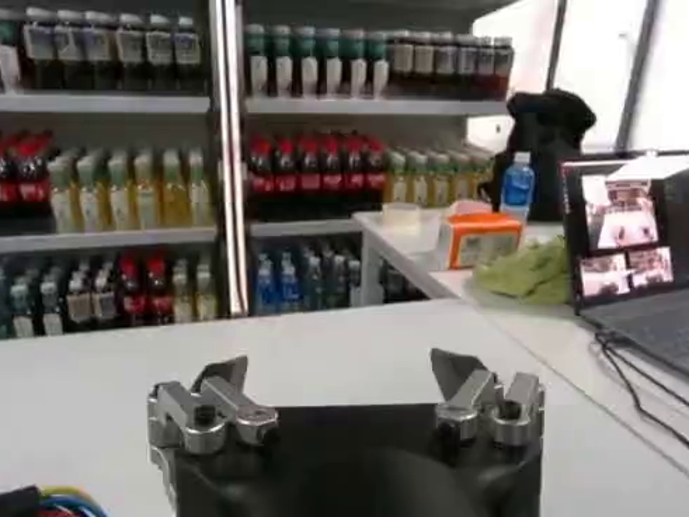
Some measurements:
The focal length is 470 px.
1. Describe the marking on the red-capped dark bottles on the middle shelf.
red labels
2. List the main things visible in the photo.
bottles, shelves, laptop, table, green cloth, orange and white package, black bag, gripper, cables
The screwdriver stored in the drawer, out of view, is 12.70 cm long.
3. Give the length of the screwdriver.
12.70 cm
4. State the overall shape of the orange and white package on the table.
rectangular box shape
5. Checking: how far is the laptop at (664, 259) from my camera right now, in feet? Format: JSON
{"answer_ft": 2.6}
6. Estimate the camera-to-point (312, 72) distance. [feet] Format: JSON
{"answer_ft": 4.4}
